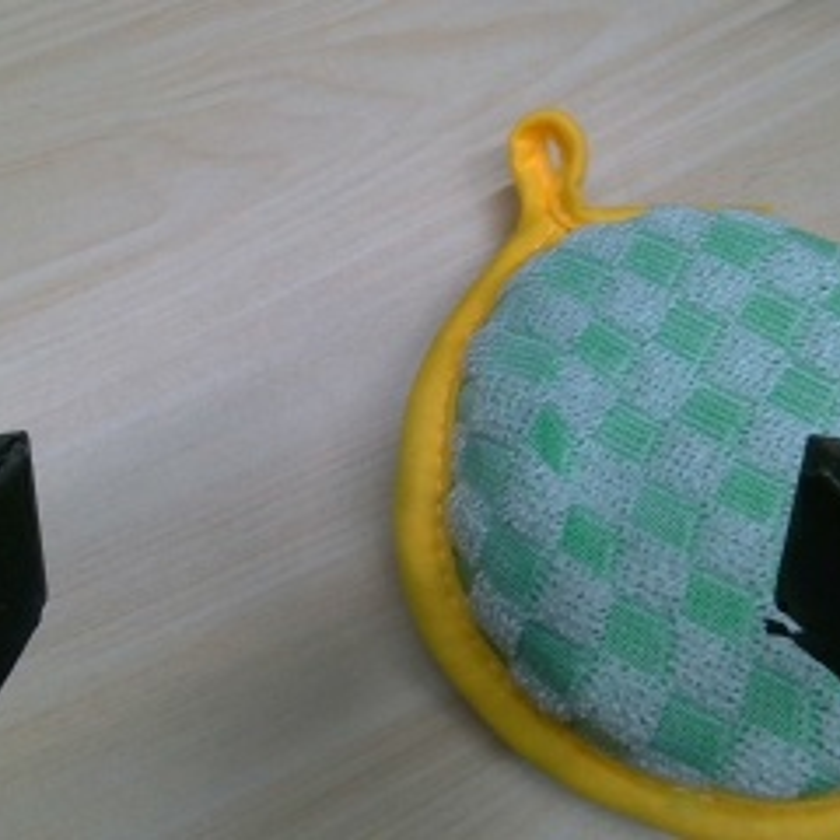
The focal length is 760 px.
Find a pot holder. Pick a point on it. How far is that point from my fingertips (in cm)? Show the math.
Where the fingertips would meet: pixel (404, 470), depth ≈ 11.4 cm
Pot holder: pixel (670, 337), depth ≈ 14.1 cm
Ahead = object depth - fingertip depth = 14.1 - 11.4 = 2.7 cm
Right of the fingertips ≈ 5.2 cm
Down from the fingertips ≈ -2.3 cm
Distance = √(ahead² + right² + down²) = √(2.7² + 5.2² + (-2.3)²) = 6.3 cm
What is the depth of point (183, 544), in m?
0.158
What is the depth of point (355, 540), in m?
0.158
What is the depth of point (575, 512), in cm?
12.8
